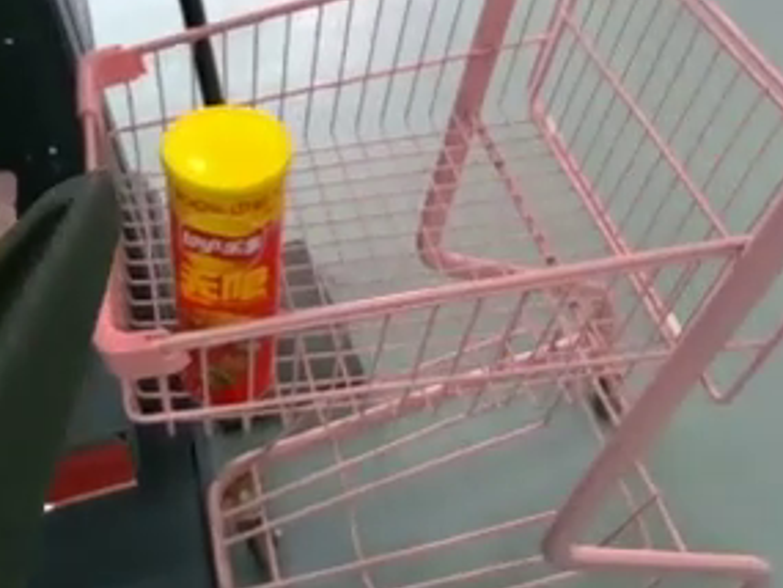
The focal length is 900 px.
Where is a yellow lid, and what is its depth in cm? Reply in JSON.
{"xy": [226, 144], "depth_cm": 48.7}
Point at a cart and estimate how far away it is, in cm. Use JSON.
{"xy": [424, 501], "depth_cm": 119.5}
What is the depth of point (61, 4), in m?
0.774
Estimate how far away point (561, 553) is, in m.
0.767
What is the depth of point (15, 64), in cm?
77.7
